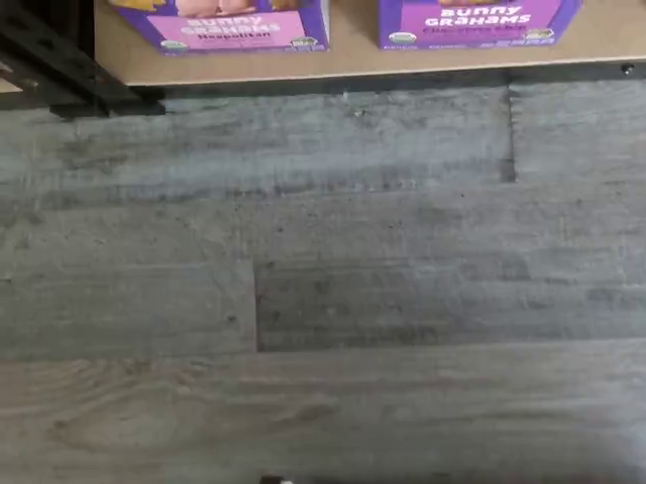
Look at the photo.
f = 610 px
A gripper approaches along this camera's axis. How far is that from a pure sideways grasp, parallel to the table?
roughly 82 deg

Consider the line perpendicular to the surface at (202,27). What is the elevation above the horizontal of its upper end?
roughly 4 deg

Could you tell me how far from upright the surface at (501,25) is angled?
roughly 1 deg

